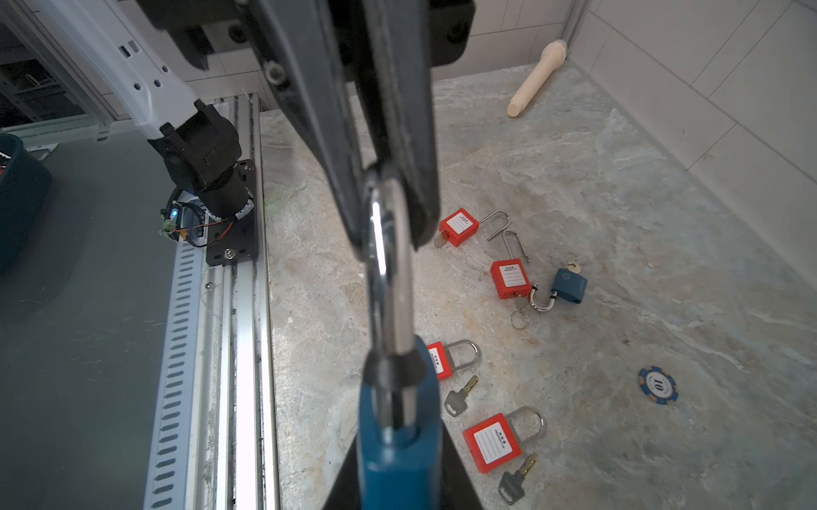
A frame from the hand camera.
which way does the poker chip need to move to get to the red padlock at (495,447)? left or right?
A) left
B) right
A)
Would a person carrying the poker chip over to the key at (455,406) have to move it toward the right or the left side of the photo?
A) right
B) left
B)
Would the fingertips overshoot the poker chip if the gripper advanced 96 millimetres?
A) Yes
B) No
B)
